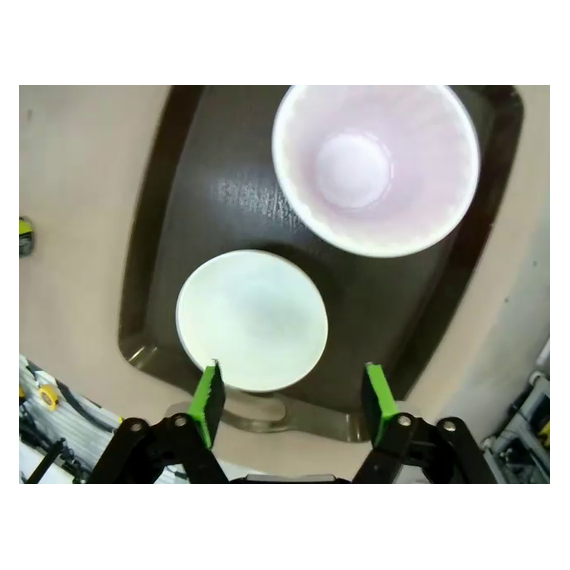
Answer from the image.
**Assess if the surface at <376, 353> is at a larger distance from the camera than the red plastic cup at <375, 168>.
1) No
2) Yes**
2

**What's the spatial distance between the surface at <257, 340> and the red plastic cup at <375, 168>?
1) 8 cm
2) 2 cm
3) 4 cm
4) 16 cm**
4

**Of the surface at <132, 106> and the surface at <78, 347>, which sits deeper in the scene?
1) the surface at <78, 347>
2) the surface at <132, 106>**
1

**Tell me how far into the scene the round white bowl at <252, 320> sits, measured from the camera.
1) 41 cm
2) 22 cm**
2

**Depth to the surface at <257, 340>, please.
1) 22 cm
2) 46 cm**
1

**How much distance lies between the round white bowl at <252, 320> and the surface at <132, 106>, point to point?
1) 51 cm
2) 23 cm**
2

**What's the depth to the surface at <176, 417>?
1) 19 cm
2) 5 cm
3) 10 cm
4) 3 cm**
3

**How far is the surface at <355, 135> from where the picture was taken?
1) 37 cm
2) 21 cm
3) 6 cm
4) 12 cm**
2

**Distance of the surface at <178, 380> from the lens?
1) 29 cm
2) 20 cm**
1

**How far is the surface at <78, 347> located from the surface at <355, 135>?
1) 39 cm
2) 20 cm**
1

